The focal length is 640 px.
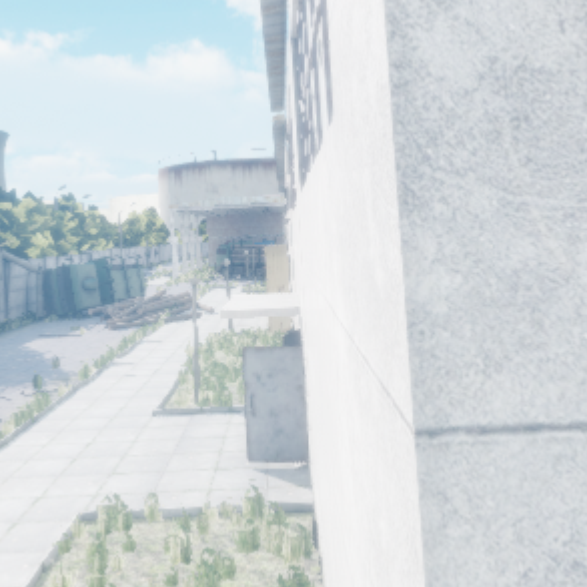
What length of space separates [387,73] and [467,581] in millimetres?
1105

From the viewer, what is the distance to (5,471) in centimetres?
1329

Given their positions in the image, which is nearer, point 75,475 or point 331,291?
point 331,291

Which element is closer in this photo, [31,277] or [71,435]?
[71,435]

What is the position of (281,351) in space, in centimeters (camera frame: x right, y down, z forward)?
(-25, 100, 1267)

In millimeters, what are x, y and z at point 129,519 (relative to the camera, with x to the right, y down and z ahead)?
(-2552, 3362, 10483)

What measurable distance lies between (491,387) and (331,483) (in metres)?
3.83

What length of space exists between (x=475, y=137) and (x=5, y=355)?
28.7 meters

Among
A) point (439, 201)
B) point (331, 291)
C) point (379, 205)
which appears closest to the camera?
point (439, 201)

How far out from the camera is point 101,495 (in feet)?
39.1

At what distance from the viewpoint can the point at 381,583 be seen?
2303 millimetres

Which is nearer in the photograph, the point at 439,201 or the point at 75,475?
the point at 439,201

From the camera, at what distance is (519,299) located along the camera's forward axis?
144cm

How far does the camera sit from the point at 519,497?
1483 millimetres

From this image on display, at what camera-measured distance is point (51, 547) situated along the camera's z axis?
31.9 ft

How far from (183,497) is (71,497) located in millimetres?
2022

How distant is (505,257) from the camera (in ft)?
4.70

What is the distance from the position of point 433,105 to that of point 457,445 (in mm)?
740

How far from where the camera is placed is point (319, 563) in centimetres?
869

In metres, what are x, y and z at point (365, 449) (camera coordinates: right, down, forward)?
(0.26, 0.54, 2.49)

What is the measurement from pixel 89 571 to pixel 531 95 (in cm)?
949

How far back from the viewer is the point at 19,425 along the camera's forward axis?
1618 cm

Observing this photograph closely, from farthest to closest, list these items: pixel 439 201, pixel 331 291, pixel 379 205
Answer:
pixel 331 291 > pixel 379 205 > pixel 439 201
